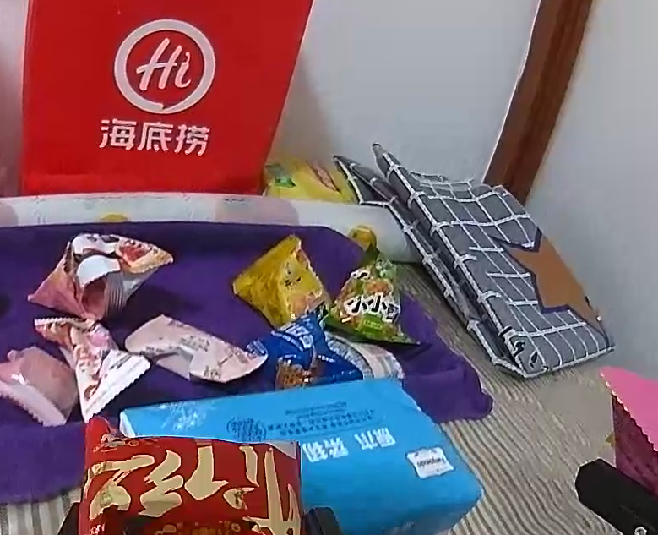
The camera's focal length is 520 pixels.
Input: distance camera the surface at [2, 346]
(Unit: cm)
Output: That's 26.8 cm.
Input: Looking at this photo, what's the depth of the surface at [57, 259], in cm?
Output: 34.9 cm, roughly.
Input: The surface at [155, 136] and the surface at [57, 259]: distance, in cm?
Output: Just about 14.3 cm.
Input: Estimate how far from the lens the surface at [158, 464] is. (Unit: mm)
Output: Approximately 94 mm.
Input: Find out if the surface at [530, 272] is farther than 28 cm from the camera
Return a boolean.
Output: true
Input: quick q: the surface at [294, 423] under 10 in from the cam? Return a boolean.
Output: true
